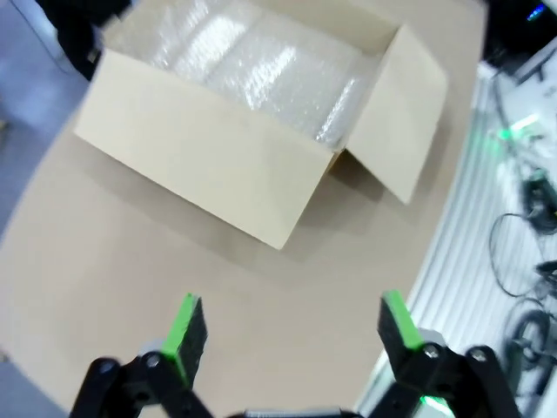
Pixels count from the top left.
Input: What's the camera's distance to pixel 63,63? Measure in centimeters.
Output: 142.8 centimeters.
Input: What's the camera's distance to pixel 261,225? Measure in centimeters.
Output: 35.9 centimeters.
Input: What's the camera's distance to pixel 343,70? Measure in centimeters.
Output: 46.4 centimeters.
